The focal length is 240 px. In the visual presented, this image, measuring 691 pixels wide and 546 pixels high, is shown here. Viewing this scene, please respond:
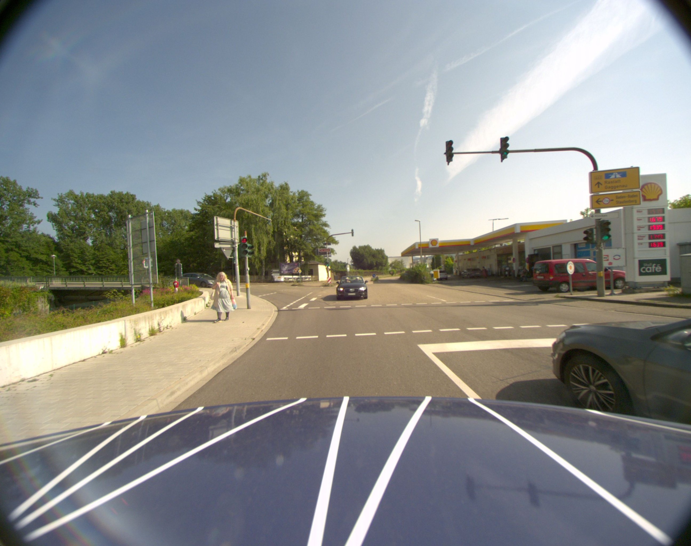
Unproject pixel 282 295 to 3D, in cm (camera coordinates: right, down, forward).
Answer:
(-492, 152, 1847)

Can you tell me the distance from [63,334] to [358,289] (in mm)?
11403

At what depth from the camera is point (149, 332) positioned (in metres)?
6.05

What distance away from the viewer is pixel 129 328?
5.36m

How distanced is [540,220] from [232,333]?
2642 cm

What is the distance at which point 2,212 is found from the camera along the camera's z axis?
65.1 metres

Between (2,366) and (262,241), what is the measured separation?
1132 inches

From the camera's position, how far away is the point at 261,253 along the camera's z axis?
3725 centimetres

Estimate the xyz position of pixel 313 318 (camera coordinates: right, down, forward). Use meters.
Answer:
(-1.23, 1.58, 8.94)

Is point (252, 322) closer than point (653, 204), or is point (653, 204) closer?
point (252, 322)

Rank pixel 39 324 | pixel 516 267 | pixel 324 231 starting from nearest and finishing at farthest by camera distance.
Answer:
pixel 39 324
pixel 516 267
pixel 324 231

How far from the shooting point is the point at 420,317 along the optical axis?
8143 mm

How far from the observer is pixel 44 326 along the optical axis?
5410mm

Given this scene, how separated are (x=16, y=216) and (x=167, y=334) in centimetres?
10498

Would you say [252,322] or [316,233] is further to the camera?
[316,233]

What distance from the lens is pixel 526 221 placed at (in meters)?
22.0

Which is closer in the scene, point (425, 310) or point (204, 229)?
point (425, 310)

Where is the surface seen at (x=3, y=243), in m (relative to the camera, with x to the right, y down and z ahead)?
(-85.84, -8.06, 60.66)

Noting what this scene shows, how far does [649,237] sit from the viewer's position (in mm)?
10271

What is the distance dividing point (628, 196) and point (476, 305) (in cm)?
724

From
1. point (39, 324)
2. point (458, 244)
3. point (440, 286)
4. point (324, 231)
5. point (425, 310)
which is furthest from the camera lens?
point (324, 231)

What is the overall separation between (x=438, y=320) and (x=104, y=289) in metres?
31.0

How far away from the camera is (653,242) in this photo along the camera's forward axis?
10.2 m
